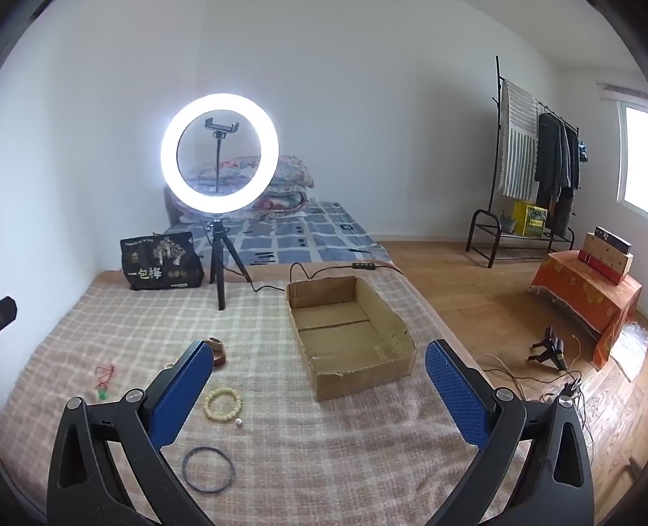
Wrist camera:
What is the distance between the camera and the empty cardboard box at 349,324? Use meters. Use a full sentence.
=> The camera is separated from the empty cardboard box at 349,324 by 0.493 m.
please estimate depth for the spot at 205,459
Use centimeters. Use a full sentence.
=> The camera is separated from the spot at 205,459 by 22.0 cm.
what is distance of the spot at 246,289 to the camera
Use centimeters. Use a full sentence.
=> From the viewpoint of this photo, the spot at 246,289 is 61.3 cm away.
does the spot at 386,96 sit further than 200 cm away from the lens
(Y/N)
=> N
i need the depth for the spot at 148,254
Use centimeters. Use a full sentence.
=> The camera sees the spot at 148,254 at a depth of 55.0 cm.
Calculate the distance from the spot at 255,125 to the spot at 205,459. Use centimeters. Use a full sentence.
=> The spot at 205,459 lies at a distance from the spot at 255,125 of about 55.6 cm.
